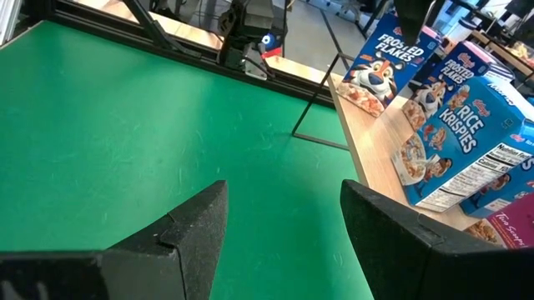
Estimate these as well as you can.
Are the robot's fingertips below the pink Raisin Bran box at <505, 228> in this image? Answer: No.
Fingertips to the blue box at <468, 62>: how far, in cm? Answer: About 36.6 centimeters.
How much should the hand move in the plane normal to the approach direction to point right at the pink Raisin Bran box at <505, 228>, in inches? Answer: Move 7.5 inches to the right and 3.4 inches down.
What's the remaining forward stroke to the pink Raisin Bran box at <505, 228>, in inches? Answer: About 3.6 inches along the axis.
